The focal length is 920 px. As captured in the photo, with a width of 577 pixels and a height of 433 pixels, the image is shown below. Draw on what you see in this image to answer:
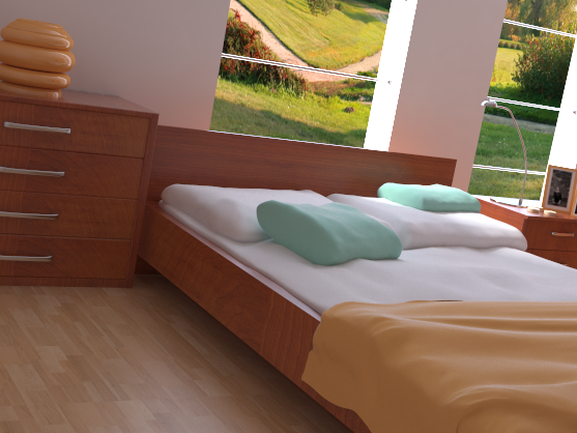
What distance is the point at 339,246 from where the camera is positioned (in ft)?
8.84

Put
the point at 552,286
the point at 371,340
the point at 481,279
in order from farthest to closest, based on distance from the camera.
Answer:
the point at 552,286 → the point at 481,279 → the point at 371,340

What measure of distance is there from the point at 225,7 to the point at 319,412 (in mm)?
1776

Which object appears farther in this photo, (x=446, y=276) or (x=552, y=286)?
(x=552, y=286)

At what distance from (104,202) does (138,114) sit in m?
0.32

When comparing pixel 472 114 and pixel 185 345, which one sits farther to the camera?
pixel 472 114

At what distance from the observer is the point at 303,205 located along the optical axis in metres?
2.88

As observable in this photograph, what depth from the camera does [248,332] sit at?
2.57 m

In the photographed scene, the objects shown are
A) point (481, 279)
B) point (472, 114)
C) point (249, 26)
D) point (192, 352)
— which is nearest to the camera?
point (192, 352)

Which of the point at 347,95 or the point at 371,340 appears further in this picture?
the point at 347,95

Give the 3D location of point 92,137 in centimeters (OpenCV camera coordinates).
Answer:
(-65, -26, 301)

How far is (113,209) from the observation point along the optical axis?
3114 millimetres

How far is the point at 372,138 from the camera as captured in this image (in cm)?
423

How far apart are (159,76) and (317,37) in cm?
277

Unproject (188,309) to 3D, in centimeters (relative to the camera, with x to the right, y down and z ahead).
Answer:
(-34, 31, 310)

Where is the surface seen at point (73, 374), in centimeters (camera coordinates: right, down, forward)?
(-56, 41, 239)

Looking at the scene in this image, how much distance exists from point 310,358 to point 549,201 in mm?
1986

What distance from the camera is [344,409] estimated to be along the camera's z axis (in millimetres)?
2153

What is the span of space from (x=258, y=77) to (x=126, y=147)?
120 inches

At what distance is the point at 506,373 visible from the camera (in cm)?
199

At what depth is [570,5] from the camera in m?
6.45

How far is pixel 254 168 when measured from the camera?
352cm

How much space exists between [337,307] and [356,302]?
0.24 ft
